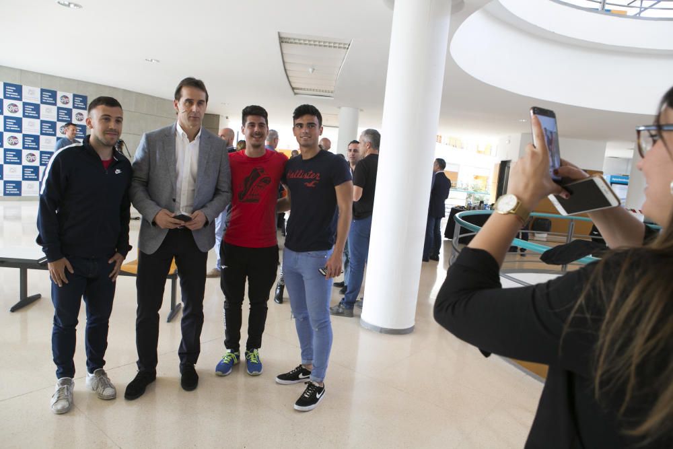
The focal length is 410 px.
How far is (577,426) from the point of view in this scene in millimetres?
709

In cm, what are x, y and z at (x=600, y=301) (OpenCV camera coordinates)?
(38, 11, 59)

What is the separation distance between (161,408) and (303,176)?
159 cm

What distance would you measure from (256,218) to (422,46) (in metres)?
2.06

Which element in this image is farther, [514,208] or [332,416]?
[332,416]

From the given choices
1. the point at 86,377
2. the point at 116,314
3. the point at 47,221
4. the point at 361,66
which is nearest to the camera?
the point at 47,221

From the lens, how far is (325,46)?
6.43 m

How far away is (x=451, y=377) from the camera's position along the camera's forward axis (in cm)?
301

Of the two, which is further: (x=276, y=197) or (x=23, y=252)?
(x=23, y=252)

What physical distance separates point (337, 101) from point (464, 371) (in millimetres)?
9266

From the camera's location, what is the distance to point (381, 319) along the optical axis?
12.2 feet

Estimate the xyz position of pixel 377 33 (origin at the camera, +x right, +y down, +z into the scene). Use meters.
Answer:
(0.56, -2.59, 5.52)

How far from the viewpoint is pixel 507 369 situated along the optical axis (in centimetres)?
324

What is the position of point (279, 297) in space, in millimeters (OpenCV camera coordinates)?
(-606, 782, 4324)

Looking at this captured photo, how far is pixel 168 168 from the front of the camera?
2.45m

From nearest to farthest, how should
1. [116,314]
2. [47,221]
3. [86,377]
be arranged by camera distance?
1. [47,221]
2. [86,377]
3. [116,314]

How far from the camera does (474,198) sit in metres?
12.4

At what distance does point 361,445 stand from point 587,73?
27.2 ft

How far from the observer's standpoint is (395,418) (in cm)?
242

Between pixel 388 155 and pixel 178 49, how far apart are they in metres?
5.35

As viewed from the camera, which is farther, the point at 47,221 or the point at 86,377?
the point at 86,377

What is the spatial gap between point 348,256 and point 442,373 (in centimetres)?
186

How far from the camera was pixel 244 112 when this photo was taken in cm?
269
